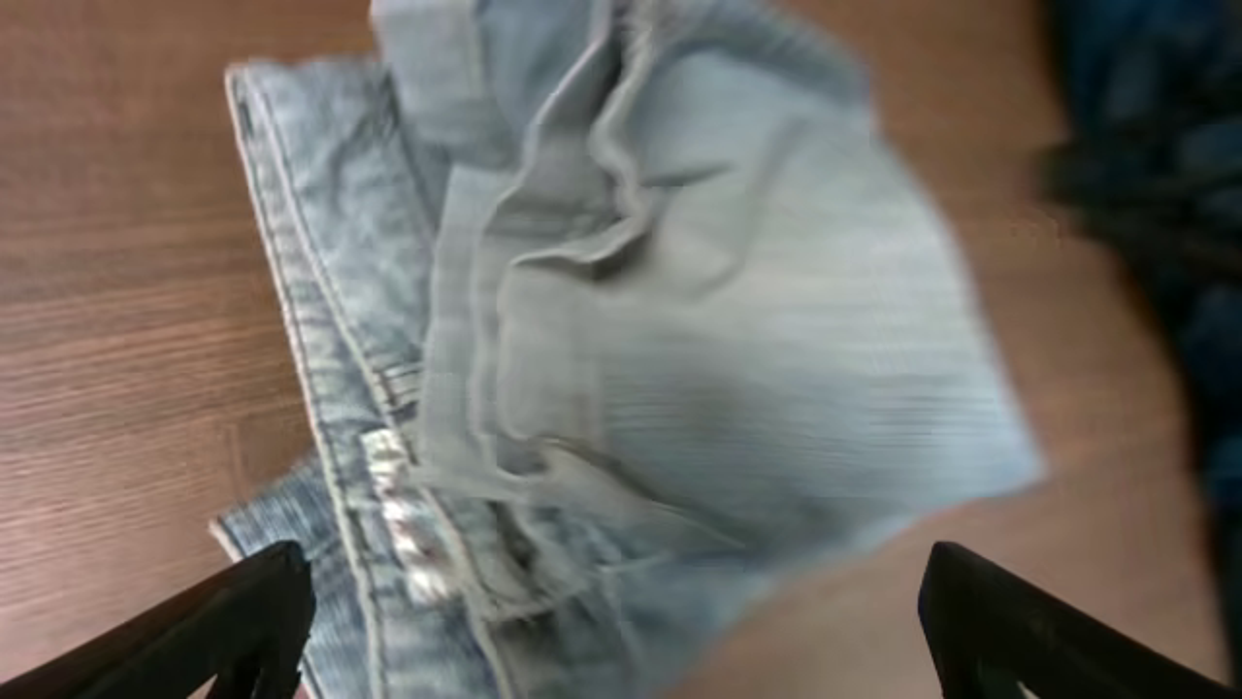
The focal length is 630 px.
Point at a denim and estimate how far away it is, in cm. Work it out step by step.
Position in the image: (653, 377)
Opposite edges: (292, 349), (992, 349)
Size in pixels = 992 - 292 = 700 px
True size ≈ 25.1 cm
Distance = focal length × true size / size in pixels = 630 × 25.1 / 700 = 22.6 cm
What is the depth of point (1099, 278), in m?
0.405
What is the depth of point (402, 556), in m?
0.183
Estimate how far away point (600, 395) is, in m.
0.206
